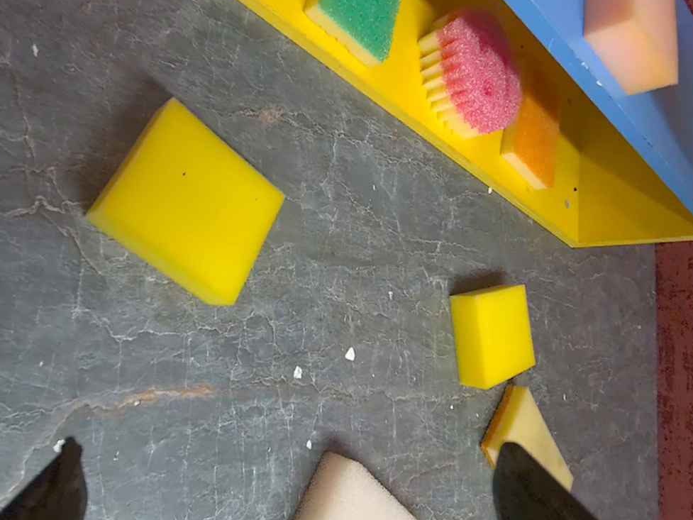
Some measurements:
Measured point to point, the yellow bottom board at (601, 198) and the point at (182, 115) are 0.519 metres apart.
Measured from the camera, the closer of the yellow bottom board at (601, 198) and the point at (169, 289) is the point at (169, 289).
From the viewpoint of this photo, the point at (636, 42) is 0.310 metres away.
From the viewpoint of this photo, the point at (674, 325) is 0.830 metres away.
The point at (254, 216) is at a depth of 0.269 metres.
distance from the point at (548, 118) to the point at (219, 33) is roughly 0.381 metres
From the viewpoint of this photo, the point at (219, 33) is 0.290 metres away.
